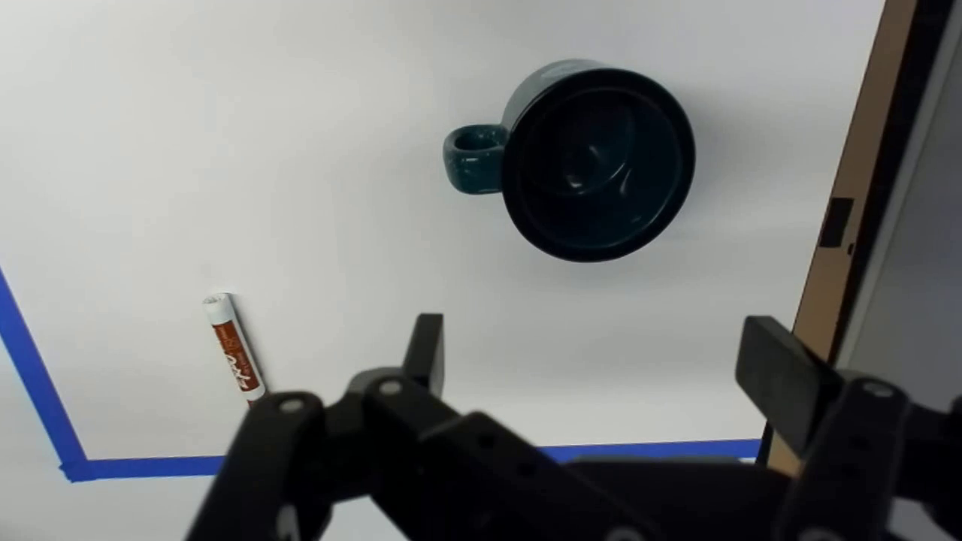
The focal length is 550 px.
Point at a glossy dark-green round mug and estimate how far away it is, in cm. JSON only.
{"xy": [597, 165], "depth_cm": 34.5}
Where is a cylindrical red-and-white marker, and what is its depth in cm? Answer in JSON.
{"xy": [236, 352], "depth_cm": 43.5}
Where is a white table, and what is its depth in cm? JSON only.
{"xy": [173, 165], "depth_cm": 37.0}
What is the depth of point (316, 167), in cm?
37.4
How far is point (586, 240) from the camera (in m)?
0.322
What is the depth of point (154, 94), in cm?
34.7
